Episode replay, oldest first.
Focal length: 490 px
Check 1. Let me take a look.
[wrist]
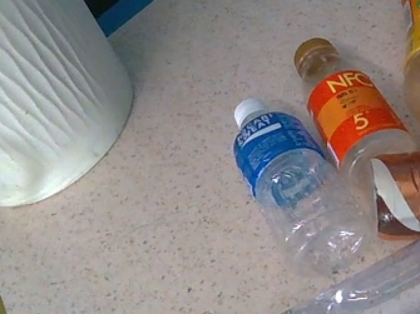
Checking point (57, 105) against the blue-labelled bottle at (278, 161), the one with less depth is the blue-labelled bottle at (278, 161).
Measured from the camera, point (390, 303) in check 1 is 11.2 inches away.
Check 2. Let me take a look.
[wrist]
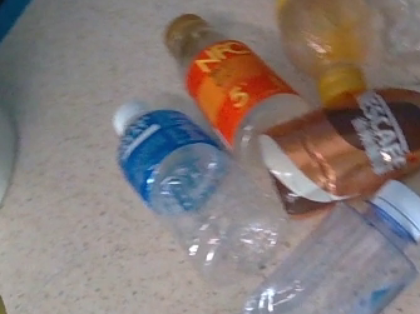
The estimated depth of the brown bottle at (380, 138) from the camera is 10.0 inches.
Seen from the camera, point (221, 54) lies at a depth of 13.2 inches.
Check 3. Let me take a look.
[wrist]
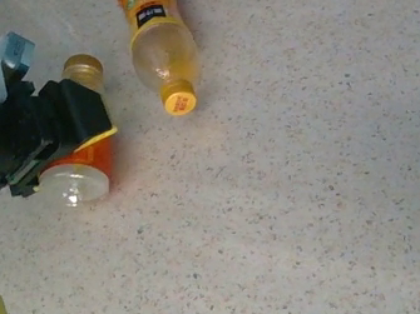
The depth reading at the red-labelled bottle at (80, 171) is 16.6 inches.
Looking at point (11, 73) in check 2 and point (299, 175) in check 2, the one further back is point (11, 73) in check 2.
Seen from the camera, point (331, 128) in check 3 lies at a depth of 15.4 inches.
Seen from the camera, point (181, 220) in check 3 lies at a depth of 16.3 inches.
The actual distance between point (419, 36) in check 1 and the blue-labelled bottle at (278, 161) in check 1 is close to 6.1 inches.
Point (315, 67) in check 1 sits 16.6 inches from the camera.
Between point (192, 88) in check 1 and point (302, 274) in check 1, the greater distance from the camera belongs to point (192, 88) in check 1.
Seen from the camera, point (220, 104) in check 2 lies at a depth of 12.4 inches.
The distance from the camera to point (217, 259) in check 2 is 12.3 inches.
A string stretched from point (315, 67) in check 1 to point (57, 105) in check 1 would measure 9.3 inches.
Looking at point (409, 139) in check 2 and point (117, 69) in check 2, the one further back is point (117, 69) in check 2.
